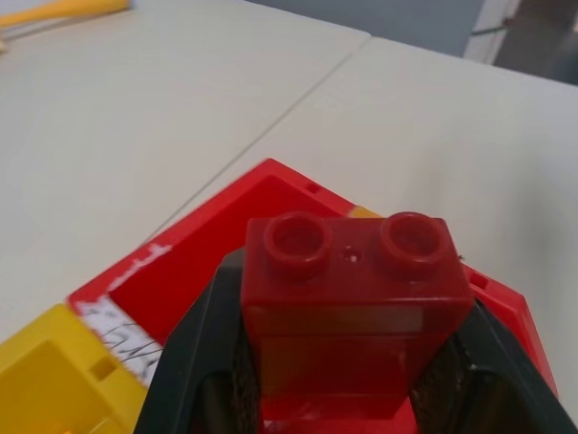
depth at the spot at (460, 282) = 0.062 m.
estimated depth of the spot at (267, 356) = 0.068 m.
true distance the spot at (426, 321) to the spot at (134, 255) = 0.120 m.
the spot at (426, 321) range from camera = 0.063 m.
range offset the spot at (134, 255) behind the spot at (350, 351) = 0.081 m.
